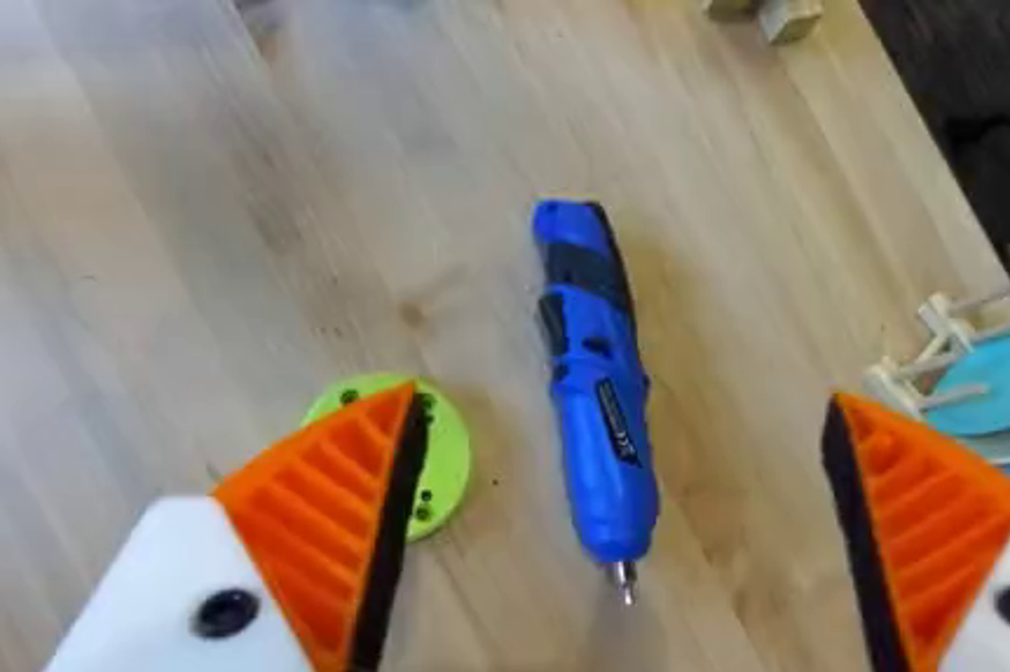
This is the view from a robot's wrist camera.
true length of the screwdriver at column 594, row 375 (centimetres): 20
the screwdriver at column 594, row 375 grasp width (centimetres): 5
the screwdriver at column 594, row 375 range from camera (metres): 0.46
